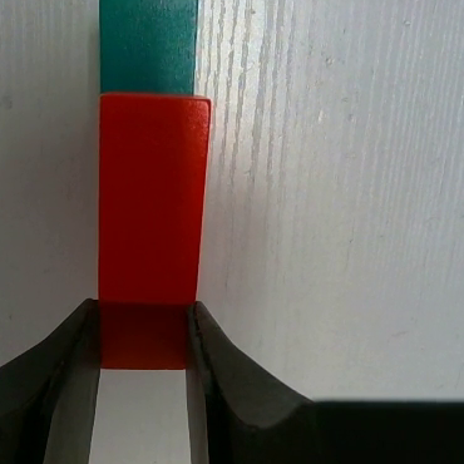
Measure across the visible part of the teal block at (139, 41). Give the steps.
True span ≈ 2.4 cm
Opposite edges: (100, 41), (196, 43)
Span in the image = √((196 − 100)² + (43 − 41)²) = 96 px
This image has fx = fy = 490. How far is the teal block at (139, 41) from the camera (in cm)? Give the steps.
Depth = focal length × true span ÷ span in the image = 490 × 2.4 ÷ 96 = 12.2 cm
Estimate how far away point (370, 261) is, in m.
0.19
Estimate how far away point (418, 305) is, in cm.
19.6
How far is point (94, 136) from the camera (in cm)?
16.9
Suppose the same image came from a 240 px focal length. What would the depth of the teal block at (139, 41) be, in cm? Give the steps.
Depth = focal length × true span ÷ span in the image = 240 × 2.4 ÷ 96 = 6.0 cm
